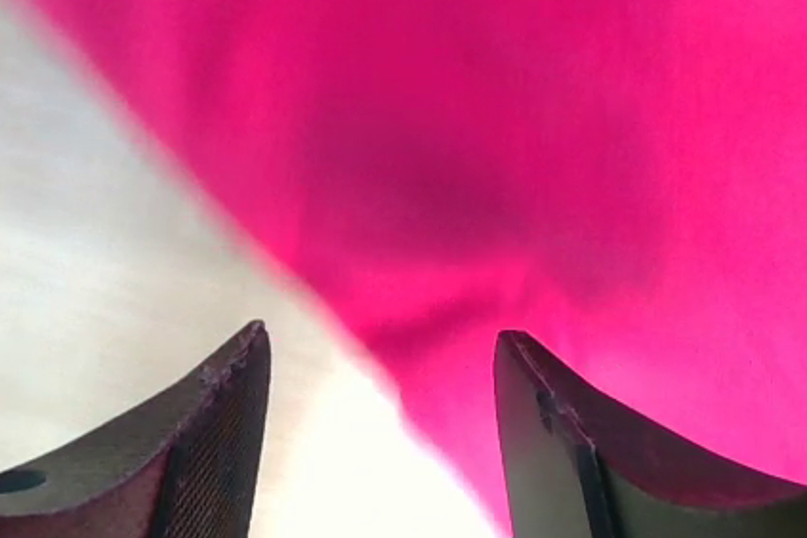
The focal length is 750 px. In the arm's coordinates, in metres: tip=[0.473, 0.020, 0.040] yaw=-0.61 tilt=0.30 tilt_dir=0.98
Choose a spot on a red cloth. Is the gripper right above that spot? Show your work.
Red cloth: at (628, 75)
Spot straight below the gripper: (388, 284)
Gap right in the image ≈ 0.044 m
Gap up in the image ≈ 0.048 m
Image right, in the arm's axes = (cos(yaw), sin(yaw)) = (cos(-0.61), sin(-0.61)) = (0.820, -0.573)
Image up, in the arm's axes = (-sin(yaw), cos(yaw)) = (0.573, 0.820)
Move = gap right · image right + gap up · image up = 0.044 · (0.820, -0.573) + 0.048 · (0.573, 0.820) = (0.064, 0.014) m
New position = tip + move = (0.473, 0.020) + (0.064, 0.014) = (0.537, 0.034) m
Length of the move = √(0.064² + 0.014²) = 0.066 m
Lined up (within 0.02 m)? 0.066 ≥ 0.02, so no
